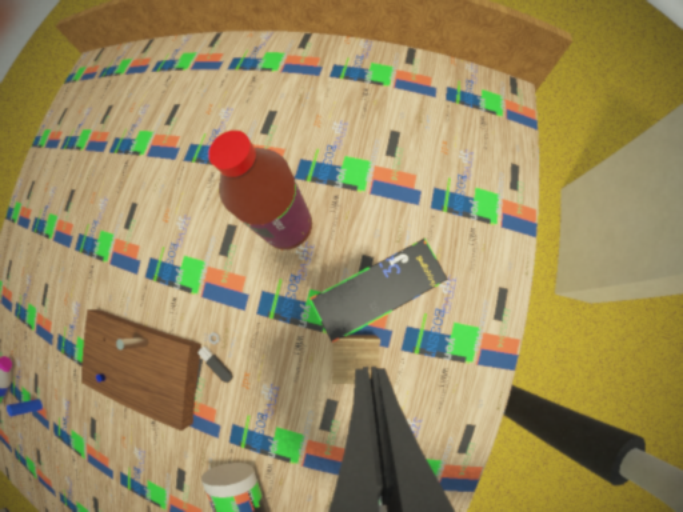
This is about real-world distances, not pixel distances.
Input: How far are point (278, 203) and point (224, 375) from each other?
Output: 0.22 metres.
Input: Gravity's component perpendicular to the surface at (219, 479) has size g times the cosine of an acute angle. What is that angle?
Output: 89 deg.
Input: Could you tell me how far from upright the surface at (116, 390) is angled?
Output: 90 deg.
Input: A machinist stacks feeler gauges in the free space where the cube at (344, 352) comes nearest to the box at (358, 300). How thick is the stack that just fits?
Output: 0.01 metres.
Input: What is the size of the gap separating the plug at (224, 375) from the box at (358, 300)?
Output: 0.15 metres.
